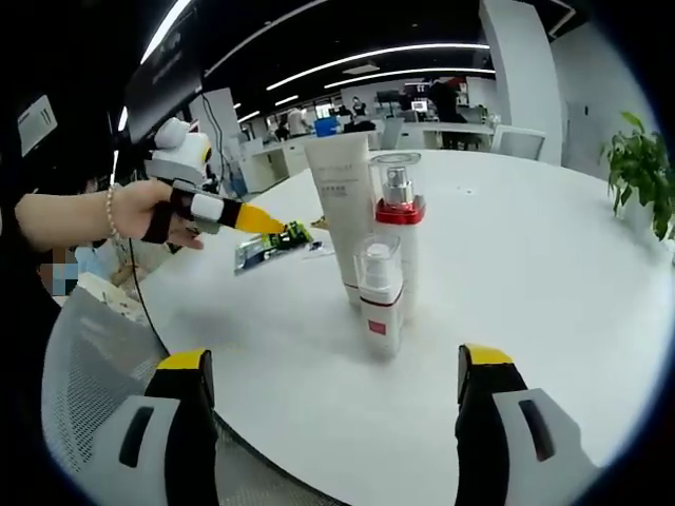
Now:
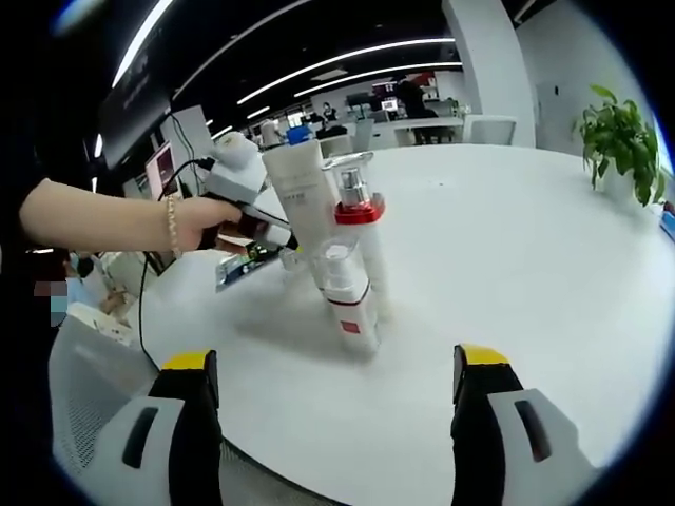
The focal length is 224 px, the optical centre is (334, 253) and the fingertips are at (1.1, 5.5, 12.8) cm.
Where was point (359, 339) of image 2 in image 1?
[382, 341]
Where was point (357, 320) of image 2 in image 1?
[386, 322]
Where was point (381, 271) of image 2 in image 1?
[414, 274]
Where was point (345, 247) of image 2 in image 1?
[386, 246]
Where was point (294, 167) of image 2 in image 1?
[338, 158]
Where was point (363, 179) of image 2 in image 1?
[408, 180]
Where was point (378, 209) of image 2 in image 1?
[419, 212]
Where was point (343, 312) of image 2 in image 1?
[373, 312]
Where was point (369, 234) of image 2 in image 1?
[409, 236]
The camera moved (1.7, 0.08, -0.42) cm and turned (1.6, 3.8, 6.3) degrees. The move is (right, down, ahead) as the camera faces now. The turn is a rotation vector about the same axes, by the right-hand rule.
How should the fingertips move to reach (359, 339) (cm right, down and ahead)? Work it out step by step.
Match in image 1: (382, 341)
Lens distortion: too large to triangulate
Depth ~ 18.1 cm
Right of the camera ~ 2.1 cm
Down from the camera ~ 7.5 cm
Offset = (right, down, depth) - fingertips = (2.1, 7.5, 18.1) - (1.1, 5.5, 12.8) = (1.0, 2.0, 5.3) cm
Between the fingers? no
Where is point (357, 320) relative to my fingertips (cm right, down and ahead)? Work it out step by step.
Match in image 1: (386, 322)
Lens distortion: too large to triangulate
Depth ~ 16.5 cm
Right of the camera ~ 1.7 cm
Down from the camera ~ 5.2 cm
Offset = (right, down, depth) - fingertips = (1.7, 5.2, 16.5) - (1.1, 5.5, 12.8) = (0.6, -0.3, 3.7) cm
Between the fingers? no
